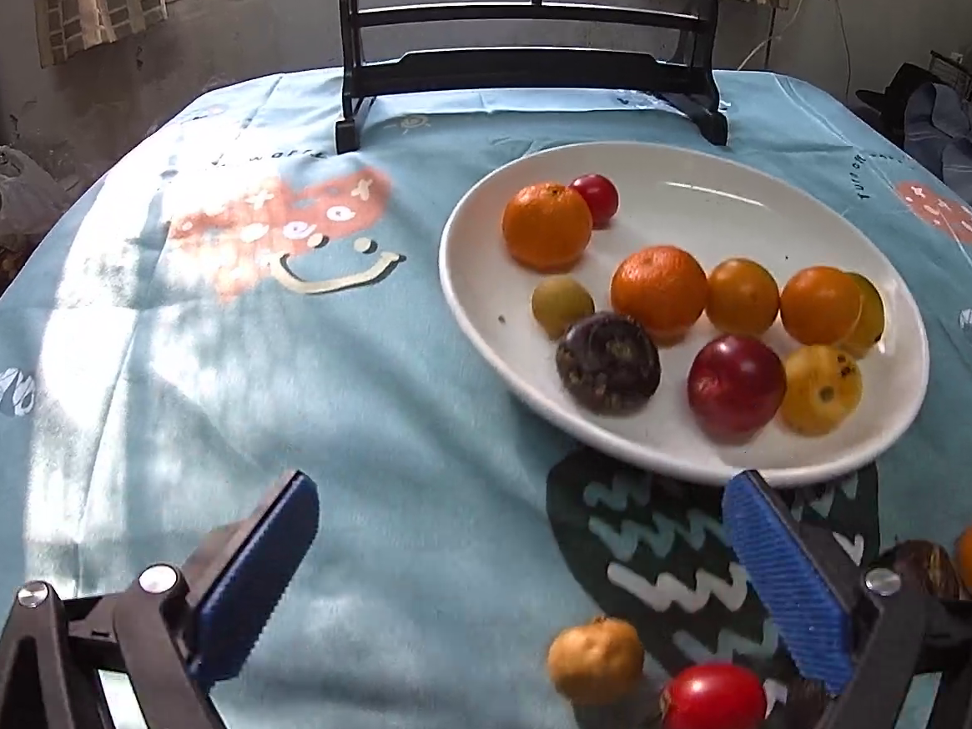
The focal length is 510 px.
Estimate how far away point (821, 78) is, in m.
1.05
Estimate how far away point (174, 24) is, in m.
0.79
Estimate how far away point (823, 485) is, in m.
0.18
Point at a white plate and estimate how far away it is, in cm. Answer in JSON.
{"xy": [702, 203], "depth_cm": 32.1}
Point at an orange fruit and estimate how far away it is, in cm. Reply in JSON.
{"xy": [549, 222], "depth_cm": 24.9}
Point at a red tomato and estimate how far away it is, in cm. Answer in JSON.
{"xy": [711, 708], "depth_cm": 10.5}
